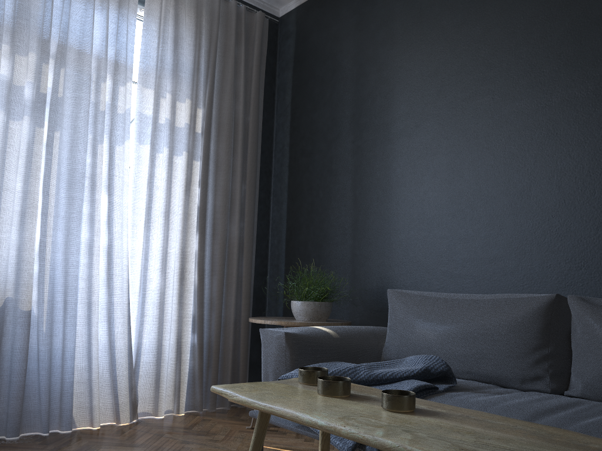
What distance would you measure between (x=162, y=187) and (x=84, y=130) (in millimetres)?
561

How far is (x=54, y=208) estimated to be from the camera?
2.77m

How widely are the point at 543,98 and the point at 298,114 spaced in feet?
6.00

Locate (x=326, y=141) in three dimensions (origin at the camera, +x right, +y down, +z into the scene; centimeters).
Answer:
(18, -64, 358)

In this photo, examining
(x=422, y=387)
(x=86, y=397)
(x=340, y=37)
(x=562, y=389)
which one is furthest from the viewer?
(x=340, y=37)

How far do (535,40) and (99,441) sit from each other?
2.88 metres

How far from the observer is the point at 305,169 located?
3.72 meters

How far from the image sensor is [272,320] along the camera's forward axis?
2773 mm

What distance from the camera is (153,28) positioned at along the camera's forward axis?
3.26 metres

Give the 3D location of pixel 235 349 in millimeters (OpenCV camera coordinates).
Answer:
(-442, 778, 3513)

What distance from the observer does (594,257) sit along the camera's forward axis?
221cm

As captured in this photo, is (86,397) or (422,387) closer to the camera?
(422,387)

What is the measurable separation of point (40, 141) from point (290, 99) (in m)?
1.84

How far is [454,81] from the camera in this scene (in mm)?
2834

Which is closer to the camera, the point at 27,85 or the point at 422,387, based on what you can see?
the point at 422,387

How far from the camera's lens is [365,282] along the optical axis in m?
3.17

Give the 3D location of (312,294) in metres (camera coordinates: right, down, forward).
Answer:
(0.06, 0.33, 2.79)

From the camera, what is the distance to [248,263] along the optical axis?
3554mm

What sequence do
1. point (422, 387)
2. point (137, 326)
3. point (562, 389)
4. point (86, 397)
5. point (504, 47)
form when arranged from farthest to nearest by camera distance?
point (137, 326) > point (86, 397) > point (504, 47) > point (562, 389) > point (422, 387)

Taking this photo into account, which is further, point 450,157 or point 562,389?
point 450,157

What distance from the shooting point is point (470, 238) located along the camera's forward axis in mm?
2664

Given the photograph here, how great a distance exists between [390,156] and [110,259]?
68.1 inches

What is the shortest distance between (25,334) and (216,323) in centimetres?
112
